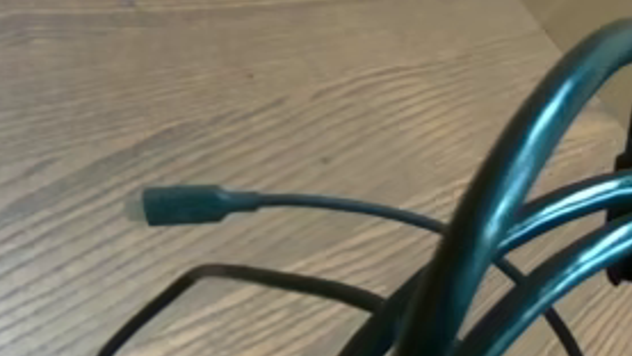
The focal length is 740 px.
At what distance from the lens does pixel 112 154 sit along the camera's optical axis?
19.36 inches

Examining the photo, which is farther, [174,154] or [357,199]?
[357,199]

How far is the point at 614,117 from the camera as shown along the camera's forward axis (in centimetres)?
92.6

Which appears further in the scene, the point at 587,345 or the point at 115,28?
the point at 587,345

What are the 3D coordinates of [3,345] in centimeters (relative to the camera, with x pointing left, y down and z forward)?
(14.8, 8.2, 38.9)

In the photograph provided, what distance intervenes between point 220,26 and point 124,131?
15.0cm

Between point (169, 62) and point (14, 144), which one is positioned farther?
point (169, 62)

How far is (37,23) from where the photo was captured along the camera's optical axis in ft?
1.726

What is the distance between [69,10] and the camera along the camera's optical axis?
21.54 inches

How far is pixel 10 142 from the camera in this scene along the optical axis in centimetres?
46.3

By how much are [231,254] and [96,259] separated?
0.082 m

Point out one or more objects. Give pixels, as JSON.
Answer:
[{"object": "cables", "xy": [509, 190]}, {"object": "small plug", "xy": [188, 206]}]

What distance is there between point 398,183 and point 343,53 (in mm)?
139

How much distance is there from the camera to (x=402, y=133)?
66.2 centimetres

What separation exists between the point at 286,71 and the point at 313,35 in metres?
0.069

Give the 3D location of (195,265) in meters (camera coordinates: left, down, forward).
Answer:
(0.071, 0.054, 0.471)

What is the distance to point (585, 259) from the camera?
9.3cm

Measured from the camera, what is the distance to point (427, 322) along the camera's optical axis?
83mm
